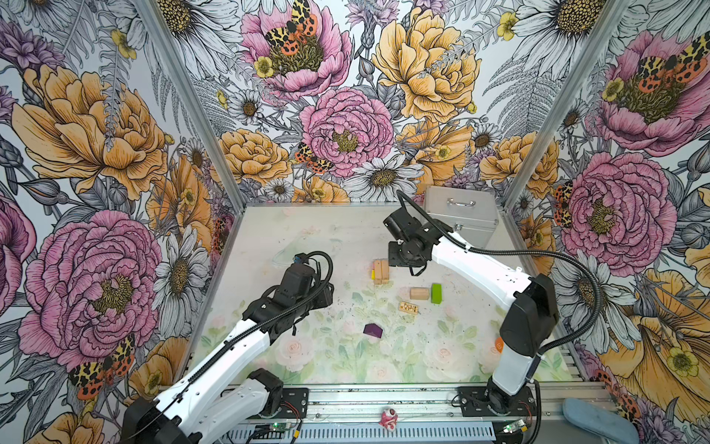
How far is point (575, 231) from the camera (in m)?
0.89
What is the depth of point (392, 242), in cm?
77.6
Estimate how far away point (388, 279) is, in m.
0.97
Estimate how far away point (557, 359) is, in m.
0.83
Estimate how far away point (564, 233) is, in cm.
94.0
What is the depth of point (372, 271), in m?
0.99
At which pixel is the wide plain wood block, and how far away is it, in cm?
(416, 293), 93.5 cm
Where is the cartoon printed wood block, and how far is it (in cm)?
(409, 308), 91.7 cm
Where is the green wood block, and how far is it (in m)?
(436, 290), 0.945 m
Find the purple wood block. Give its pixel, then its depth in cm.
(375, 330), 87.7 cm
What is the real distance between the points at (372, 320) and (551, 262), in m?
0.67
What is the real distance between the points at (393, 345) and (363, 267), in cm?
29.0
